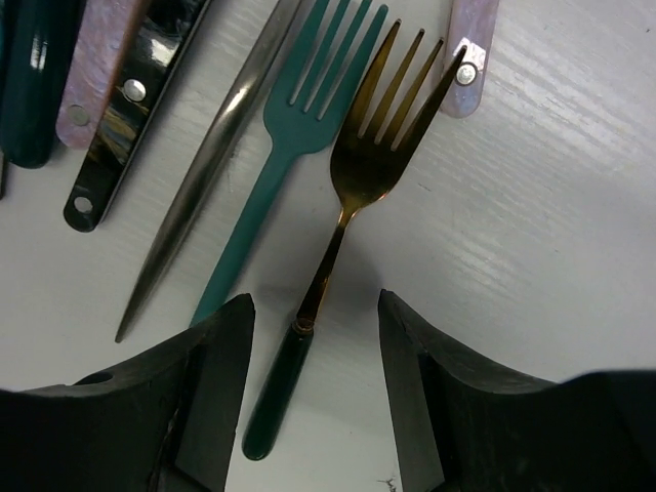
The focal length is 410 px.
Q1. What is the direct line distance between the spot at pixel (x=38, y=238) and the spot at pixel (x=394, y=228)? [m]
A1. About 0.13 m

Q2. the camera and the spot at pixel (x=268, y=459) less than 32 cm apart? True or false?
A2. True

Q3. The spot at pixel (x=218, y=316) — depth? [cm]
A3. About 12 cm

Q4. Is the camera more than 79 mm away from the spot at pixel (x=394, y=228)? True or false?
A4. True

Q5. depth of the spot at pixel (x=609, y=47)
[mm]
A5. About 112 mm

